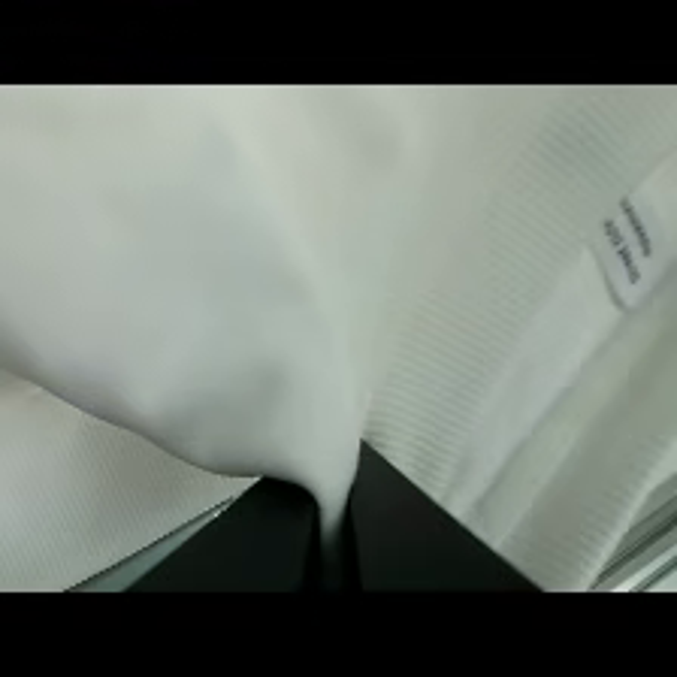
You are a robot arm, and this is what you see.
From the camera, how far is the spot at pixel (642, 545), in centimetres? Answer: approximately 32.5 cm
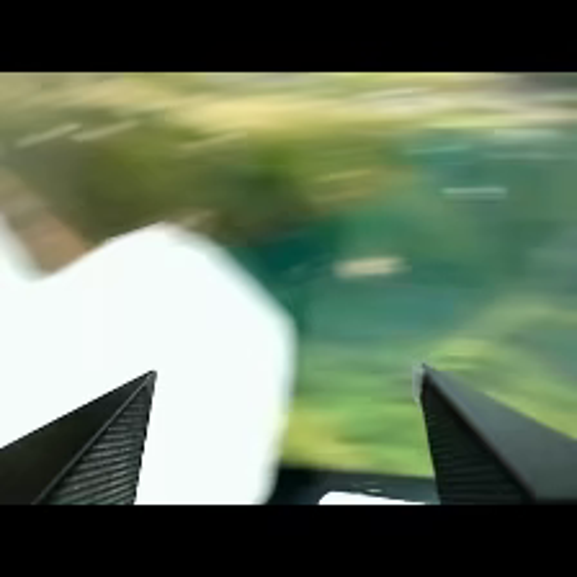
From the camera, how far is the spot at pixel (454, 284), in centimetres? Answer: approximately 34.7 cm
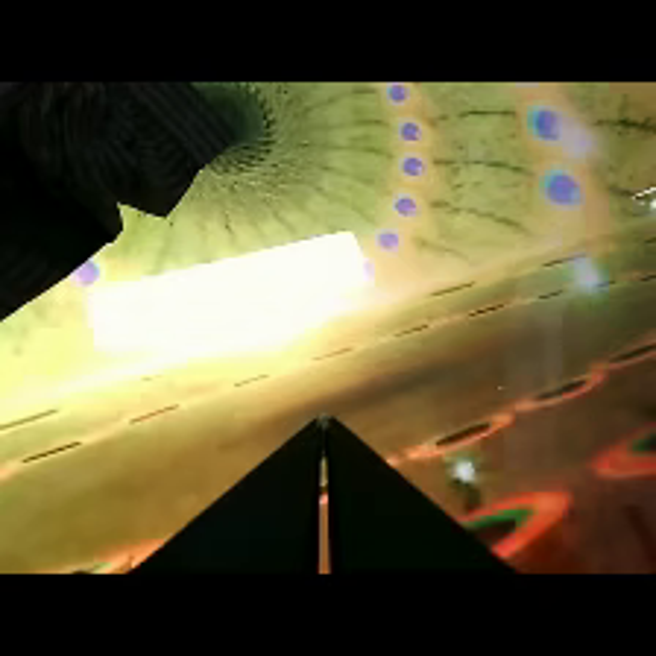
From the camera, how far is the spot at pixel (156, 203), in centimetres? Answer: approximately 55.4 cm
